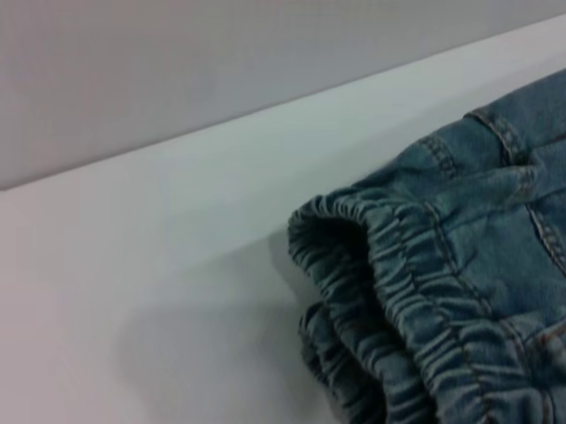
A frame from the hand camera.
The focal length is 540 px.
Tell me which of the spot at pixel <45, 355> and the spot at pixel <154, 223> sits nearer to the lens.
The spot at pixel <45, 355>.
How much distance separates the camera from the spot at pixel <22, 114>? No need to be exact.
Roughly 27 cm.
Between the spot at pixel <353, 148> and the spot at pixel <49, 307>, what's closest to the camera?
The spot at pixel <49, 307>.
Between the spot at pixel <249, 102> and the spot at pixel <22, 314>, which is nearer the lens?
The spot at pixel <22, 314>.
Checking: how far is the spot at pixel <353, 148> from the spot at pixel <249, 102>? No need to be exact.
Roughly 7 cm.
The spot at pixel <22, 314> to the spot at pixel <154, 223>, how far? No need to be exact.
Roughly 8 cm.
